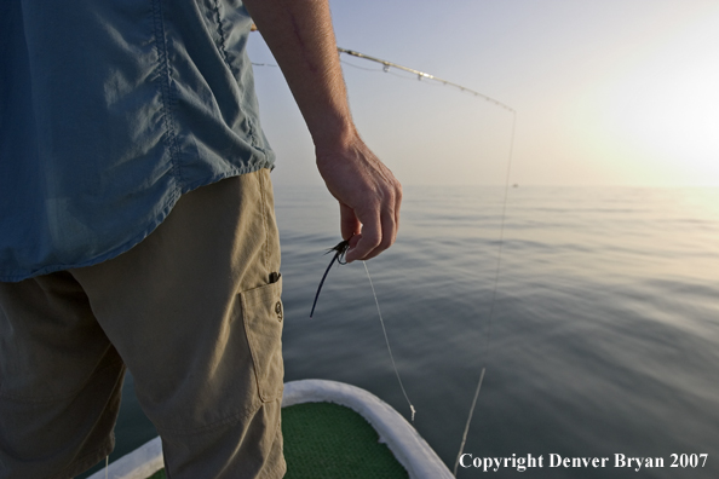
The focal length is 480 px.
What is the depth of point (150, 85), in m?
0.544
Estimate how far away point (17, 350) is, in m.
0.679
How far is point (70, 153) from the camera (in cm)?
51.4
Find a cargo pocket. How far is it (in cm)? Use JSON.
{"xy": [265, 336], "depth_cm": 65.7}
